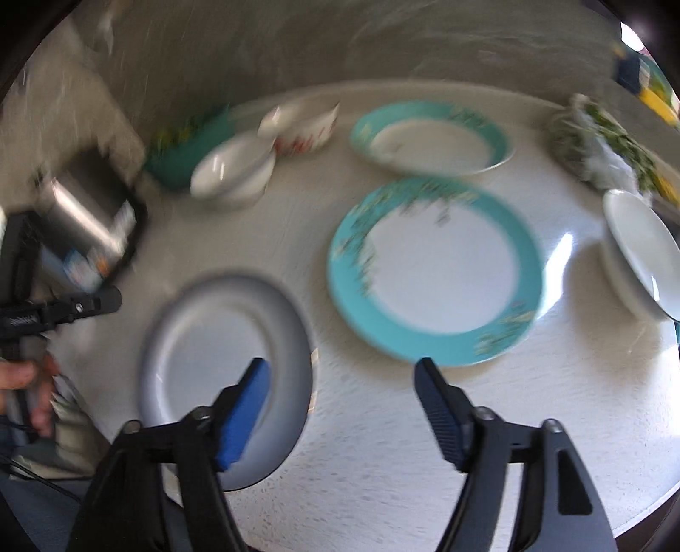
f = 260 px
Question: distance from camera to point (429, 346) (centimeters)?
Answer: In this image, the depth of point (429, 346) is roughly 20.1 cm.

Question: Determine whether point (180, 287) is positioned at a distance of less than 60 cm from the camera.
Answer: Yes

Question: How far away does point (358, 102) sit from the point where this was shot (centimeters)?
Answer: The range from the camera to point (358, 102) is 42.2 cm.

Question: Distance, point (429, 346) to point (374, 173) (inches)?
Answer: distance from point (429, 346) to point (374, 173) is roughly 9.4 in

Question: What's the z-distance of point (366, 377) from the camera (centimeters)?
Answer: From where the picture was taken, point (366, 377) is about 21.1 cm away.

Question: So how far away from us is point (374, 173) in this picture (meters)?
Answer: The camera sees point (374, 173) at a depth of 0.319 m.

